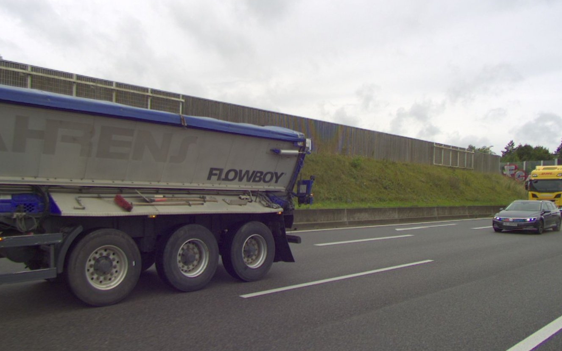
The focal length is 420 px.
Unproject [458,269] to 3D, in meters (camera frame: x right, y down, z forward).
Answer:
(3.65, 1.88, 8.89)

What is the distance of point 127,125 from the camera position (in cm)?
595

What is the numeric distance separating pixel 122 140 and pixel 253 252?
2.94 meters

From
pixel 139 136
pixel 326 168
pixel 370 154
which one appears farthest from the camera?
pixel 370 154

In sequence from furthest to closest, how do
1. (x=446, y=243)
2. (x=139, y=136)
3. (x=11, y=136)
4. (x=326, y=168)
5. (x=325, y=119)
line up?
(x=325, y=119) → (x=326, y=168) → (x=446, y=243) → (x=139, y=136) → (x=11, y=136)

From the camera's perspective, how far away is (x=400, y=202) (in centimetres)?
3007

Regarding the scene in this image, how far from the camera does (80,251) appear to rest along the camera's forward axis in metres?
6.05

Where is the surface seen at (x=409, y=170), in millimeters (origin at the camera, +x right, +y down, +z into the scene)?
(11486, -444, 38876)

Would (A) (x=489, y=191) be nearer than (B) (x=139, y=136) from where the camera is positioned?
No

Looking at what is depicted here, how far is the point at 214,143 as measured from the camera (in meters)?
7.14

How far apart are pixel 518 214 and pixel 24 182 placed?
19.2 metres

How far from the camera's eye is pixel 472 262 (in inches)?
388

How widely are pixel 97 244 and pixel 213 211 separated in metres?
1.92

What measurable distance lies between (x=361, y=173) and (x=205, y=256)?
26431mm

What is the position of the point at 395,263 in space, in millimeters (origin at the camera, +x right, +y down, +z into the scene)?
(2533, 1889, 9496)

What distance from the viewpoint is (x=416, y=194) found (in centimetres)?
3282

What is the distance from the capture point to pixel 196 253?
21.7 feet

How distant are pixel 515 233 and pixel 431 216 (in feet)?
33.9

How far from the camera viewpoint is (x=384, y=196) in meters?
30.0

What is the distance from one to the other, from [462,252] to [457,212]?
20752 mm

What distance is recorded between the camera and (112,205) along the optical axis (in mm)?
5790

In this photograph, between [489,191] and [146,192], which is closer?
[146,192]

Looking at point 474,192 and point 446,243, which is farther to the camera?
point 474,192
